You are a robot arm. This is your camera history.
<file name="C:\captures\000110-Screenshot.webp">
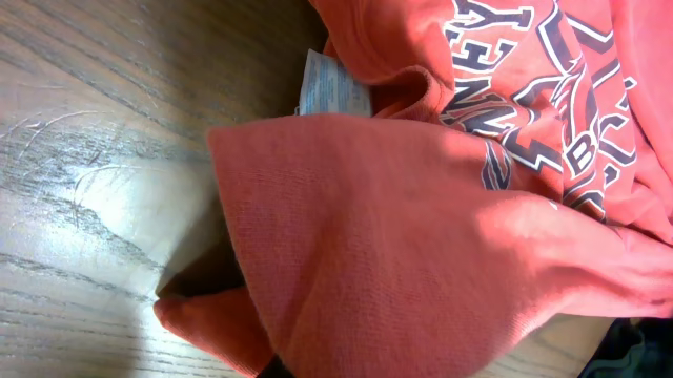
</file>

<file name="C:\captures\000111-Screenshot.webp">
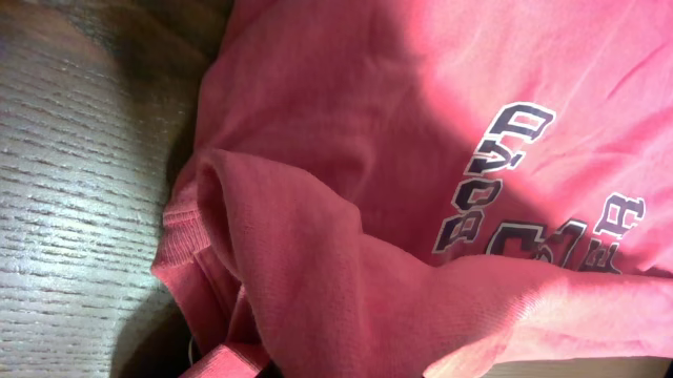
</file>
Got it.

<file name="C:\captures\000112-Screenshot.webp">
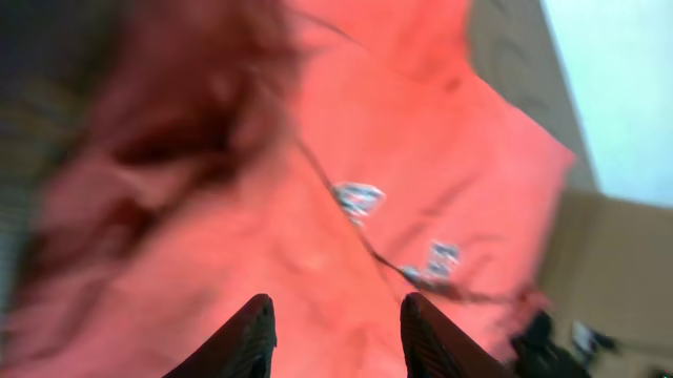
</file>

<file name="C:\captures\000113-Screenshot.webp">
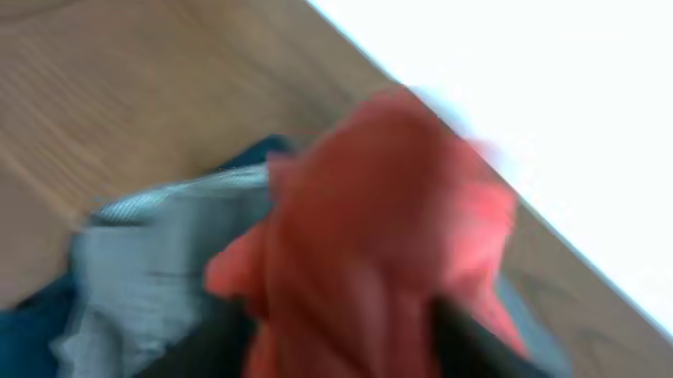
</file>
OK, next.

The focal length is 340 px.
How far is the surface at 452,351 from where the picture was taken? 80 millimeters
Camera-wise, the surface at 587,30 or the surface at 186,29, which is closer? the surface at 587,30
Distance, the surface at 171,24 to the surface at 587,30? 374 millimeters
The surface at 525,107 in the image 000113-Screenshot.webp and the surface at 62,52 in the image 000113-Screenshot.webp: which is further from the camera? the surface at 525,107 in the image 000113-Screenshot.webp
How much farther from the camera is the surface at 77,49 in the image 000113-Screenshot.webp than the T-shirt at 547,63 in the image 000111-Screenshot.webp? 111 millimeters
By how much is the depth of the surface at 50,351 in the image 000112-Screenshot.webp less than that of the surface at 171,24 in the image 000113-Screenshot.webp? 195 millimeters
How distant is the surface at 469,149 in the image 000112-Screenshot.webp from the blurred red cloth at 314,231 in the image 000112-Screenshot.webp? 200 millimeters
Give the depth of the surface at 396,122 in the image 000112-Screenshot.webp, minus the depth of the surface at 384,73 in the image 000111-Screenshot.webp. 118 millimeters
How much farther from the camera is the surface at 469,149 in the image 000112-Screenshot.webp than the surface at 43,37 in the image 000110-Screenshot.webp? 216 millimeters
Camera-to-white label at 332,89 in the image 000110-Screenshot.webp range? 163 millimeters
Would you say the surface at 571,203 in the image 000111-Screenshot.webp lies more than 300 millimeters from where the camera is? no
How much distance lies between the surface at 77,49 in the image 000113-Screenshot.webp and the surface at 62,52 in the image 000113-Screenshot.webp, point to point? 11 millimeters
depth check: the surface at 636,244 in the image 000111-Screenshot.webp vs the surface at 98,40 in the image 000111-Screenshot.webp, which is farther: the surface at 636,244 in the image 000111-Screenshot.webp
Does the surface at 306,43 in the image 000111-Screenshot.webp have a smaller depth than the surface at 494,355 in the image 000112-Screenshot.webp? yes
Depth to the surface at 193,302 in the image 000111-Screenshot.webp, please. 129 millimeters
